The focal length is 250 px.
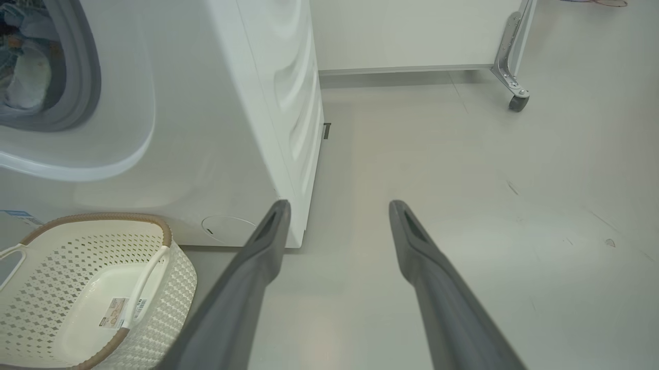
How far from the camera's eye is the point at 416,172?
1.989ft

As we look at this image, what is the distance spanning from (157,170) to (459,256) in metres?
0.498

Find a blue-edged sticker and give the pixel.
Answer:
(13, 214)

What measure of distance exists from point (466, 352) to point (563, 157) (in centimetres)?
77.7

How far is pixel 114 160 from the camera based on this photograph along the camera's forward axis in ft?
1.092

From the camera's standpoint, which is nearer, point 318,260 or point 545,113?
point 318,260

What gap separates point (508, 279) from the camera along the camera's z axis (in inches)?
16.59

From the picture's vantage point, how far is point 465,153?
2.088 feet

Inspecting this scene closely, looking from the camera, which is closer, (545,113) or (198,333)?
(198,333)

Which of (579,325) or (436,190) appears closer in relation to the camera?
(579,325)

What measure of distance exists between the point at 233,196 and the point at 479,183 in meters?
0.520

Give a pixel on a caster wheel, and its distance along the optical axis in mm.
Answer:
(518, 102), 723 mm

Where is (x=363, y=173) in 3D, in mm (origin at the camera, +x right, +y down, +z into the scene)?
(84, -24, 618)

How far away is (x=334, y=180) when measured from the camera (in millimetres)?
609

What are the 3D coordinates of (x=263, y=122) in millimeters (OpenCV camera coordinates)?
(-73, -68, 282)

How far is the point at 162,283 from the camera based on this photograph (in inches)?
13.41

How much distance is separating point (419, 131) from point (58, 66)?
0.709 meters

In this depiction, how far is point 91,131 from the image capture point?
301 mm

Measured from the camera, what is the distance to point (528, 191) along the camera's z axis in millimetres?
542
